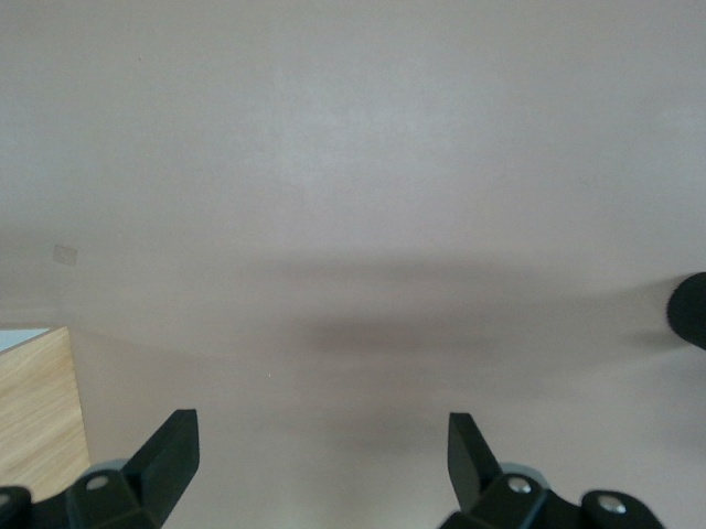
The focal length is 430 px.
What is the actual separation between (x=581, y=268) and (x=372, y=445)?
0.358 meters

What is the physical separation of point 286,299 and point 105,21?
387 mm

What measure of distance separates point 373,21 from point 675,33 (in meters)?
0.342

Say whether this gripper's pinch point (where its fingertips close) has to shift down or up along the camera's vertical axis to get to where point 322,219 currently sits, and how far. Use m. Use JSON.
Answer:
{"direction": "up", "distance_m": 0.117}

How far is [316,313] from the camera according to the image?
0.547 meters

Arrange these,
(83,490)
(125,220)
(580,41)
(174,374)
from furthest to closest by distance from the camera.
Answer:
(174,374), (125,220), (580,41), (83,490)

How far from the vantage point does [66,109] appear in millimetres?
507

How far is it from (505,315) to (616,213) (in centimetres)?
18.2

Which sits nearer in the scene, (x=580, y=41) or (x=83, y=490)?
(x=83, y=490)

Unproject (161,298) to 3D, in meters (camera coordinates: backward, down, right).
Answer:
(-0.547, 0.041, -0.250)

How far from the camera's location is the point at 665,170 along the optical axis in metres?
0.506

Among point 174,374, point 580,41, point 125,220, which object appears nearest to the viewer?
point 580,41

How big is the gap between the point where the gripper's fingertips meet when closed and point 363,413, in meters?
0.431

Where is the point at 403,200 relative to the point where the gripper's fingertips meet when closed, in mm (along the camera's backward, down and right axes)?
(-355, -140, 68)

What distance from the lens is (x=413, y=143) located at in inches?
19.95

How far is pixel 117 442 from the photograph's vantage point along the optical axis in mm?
587

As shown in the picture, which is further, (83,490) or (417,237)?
(417,237)

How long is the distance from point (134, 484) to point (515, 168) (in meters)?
0.501

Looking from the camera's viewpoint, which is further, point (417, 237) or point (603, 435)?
point (603, 435)

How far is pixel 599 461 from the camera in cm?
57.7

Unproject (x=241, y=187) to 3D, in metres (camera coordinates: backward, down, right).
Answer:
(-0.520, -0.096, -0.140)

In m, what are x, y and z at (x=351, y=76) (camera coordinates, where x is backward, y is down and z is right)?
(-0.494, -0.221, -0.005)

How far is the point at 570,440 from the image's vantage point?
57.2 cm

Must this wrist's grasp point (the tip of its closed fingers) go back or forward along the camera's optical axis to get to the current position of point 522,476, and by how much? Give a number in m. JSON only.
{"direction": "back", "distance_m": 0.056}

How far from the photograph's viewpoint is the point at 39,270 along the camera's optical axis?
1.784 ft

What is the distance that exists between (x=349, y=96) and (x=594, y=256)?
35.7cm

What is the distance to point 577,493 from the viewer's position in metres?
0.587
